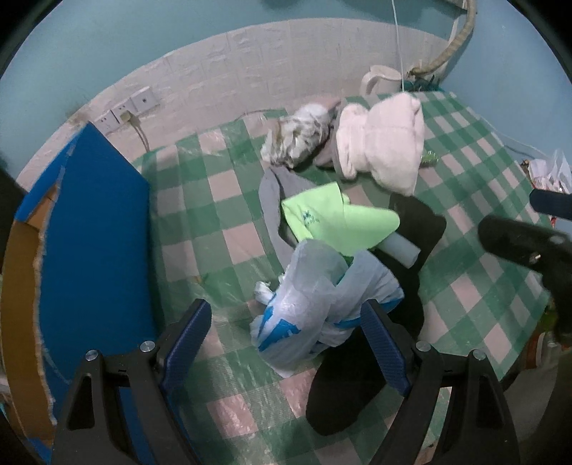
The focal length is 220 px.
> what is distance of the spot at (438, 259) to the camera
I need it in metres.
0.184 metres.
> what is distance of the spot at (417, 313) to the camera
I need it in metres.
0.149 metres.
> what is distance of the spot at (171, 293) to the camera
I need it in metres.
0.166 metres.
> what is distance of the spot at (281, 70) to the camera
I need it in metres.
0.608 metres.
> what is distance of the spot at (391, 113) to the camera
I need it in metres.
0.146 metres.
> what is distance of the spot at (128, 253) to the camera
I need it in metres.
0.150 metres.
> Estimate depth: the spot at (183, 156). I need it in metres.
0.231 metres.
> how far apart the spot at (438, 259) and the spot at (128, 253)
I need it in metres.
0.291 metres.
